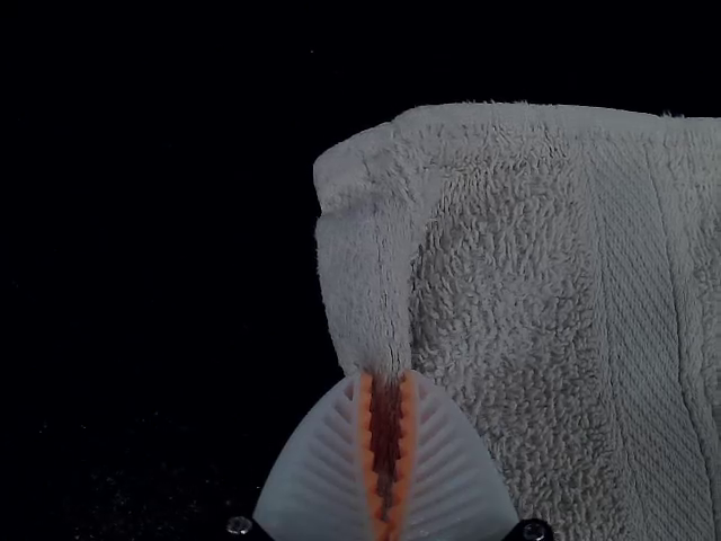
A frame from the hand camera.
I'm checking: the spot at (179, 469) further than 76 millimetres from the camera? Yes.
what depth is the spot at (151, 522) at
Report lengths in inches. The camera is 4 inches from the spot at (151, 522).
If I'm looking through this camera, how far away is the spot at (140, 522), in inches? It's about 4 inches away.
